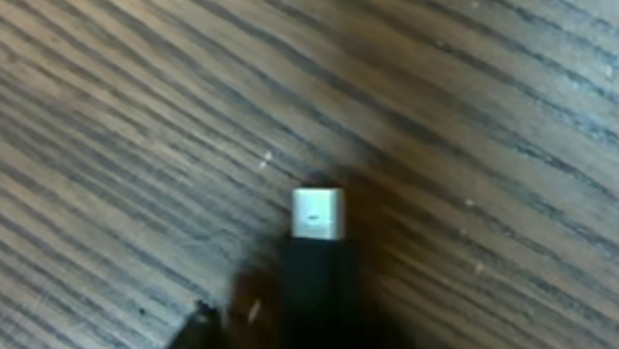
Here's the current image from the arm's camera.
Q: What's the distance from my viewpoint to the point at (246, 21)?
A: 10cm.
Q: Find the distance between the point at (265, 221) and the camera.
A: 10cm.
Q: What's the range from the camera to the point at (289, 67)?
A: 10cm.
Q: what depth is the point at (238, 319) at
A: 10cm.
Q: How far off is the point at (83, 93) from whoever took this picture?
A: 10cm.
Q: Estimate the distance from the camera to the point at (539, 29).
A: 9cm.
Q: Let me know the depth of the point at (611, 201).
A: 9cm.
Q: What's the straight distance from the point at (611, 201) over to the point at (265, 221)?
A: 5cm.
